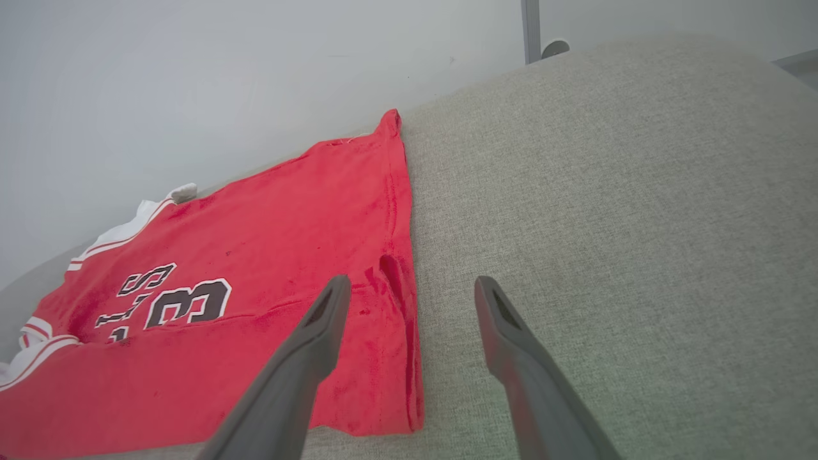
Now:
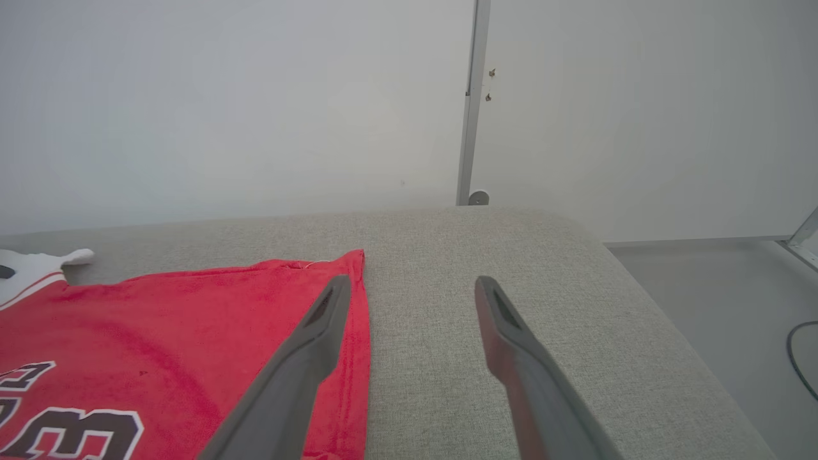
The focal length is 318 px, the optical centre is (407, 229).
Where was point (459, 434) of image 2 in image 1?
[596, 364]
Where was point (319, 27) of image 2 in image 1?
out of view
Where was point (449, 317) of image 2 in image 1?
[551, 211]
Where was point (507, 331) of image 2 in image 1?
on the gripper
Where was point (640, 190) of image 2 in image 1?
out of view
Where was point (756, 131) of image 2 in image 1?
out of view
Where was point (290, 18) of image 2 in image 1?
out of view
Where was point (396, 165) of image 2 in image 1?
[438, 38]
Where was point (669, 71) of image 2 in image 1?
out of view
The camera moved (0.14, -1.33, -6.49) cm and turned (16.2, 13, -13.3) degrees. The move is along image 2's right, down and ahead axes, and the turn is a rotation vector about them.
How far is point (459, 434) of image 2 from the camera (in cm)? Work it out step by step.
In image 1: (596, 364)
Lens distortion: small
With the camera's turn undone = (596, 364) rotated by (-16.2, -13, 13.3) degrees = (486, 505)
Shift in y = 505 − 434 = 71 px
Pixels from centre = 505 − 229 = 276 px
Depth = (focal length × move down − pixels from centre × move ahead) ÷ shift = (318 × (-1.33) − 276 × (-6.49)) ÷ 71 = (-422.94 − (-1791.24)) ÷ 71 = 1368.3 ÷ 71 = 19.3 cm
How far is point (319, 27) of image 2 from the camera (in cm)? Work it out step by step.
In image 1: out of view, so can't triangulate
Depth by eye ≈ 41.8 cm
